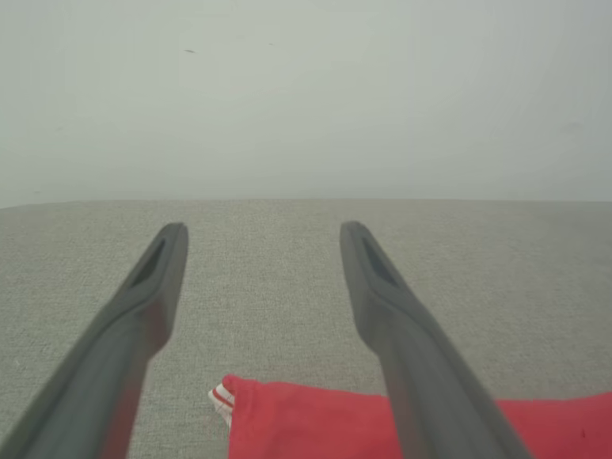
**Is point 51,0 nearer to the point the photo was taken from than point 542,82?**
Yes.

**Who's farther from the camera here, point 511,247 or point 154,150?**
Point 154,150.

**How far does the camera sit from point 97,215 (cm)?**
Approximately 44.1 cm.

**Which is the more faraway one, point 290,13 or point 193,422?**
Point 290,13.

